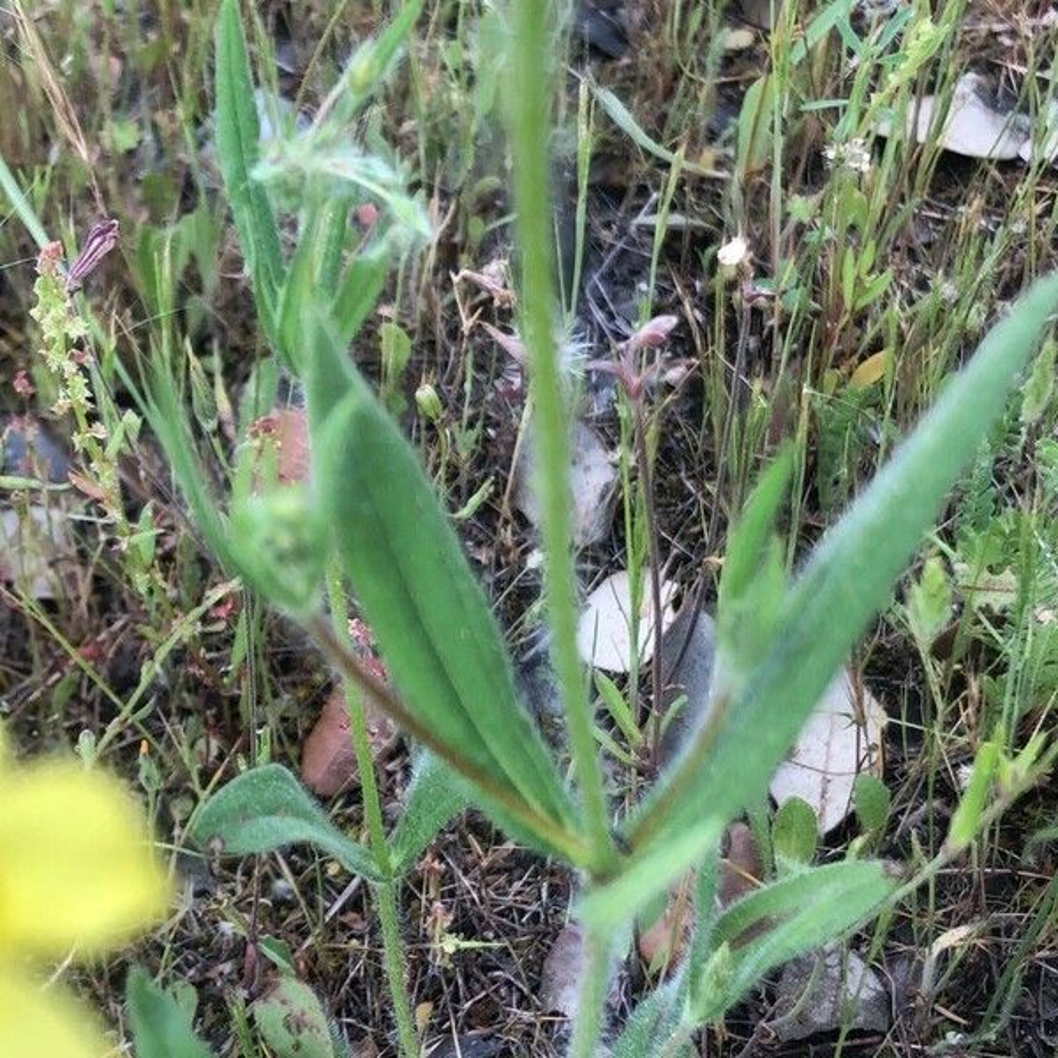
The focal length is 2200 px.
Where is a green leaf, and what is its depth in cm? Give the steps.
Position in the image: (425, 605)
Endpoints: (304, 325), (547, 849)
Apparent span = √((547 - 304)² + (849 - 325)²) = 578 px
Physical span ≈ 6.5 cm
Distance = focal length × physical span / apparent span = 2200 × 6.5 / 578 = 24.7 cm
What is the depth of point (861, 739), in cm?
32.7
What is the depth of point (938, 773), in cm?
32.6
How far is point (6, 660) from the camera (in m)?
0.355
